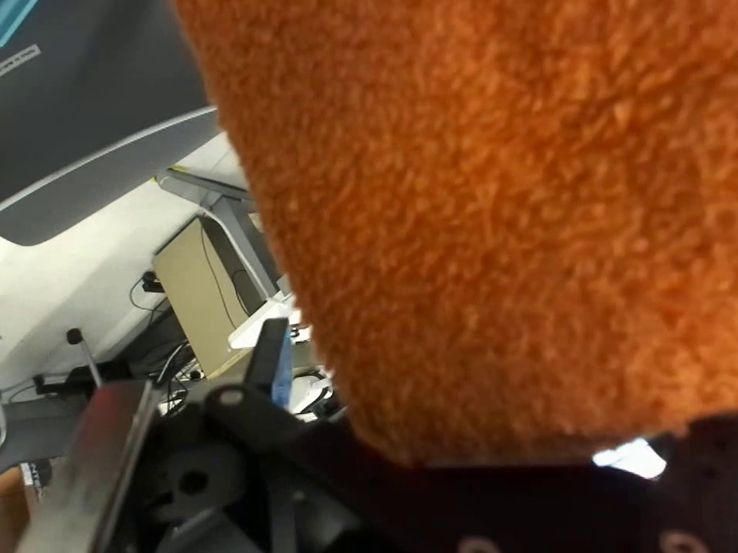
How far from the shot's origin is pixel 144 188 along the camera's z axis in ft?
5.25

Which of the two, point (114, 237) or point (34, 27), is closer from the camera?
point (34, 27)

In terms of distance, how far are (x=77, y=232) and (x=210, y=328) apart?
0.48 m

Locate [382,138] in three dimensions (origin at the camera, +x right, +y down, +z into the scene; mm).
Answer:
(2, -23, 94)

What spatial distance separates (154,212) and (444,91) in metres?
1.76

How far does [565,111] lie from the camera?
89mm

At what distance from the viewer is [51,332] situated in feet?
6.39

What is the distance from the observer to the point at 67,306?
186.9 cm

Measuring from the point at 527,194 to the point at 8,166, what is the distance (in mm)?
429

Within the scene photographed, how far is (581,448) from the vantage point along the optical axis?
0.09m

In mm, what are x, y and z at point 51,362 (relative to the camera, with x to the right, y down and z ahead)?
(-1204, 326, 2114)

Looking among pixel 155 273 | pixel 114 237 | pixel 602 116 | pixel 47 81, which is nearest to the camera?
pixel 602 116

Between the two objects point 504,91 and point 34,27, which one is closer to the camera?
point 504,91

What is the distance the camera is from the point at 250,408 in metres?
0.11

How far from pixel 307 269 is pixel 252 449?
3.3cm

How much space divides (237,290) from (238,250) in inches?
5.64

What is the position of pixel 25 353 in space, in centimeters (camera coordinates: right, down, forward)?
(-121.2, 27.3, 196.5)

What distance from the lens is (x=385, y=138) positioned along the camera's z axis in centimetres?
9.4

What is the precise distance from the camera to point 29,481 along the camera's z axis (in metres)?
1.64

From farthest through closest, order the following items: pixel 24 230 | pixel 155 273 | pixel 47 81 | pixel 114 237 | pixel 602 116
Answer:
pixel 155 273 > pixel 114 237 > pixel 24 230 > pixel 47 81 > pixel 602 116

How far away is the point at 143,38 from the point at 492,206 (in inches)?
18.23

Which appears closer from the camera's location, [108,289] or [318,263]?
[318,263]

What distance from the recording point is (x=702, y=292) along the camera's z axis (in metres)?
0.09
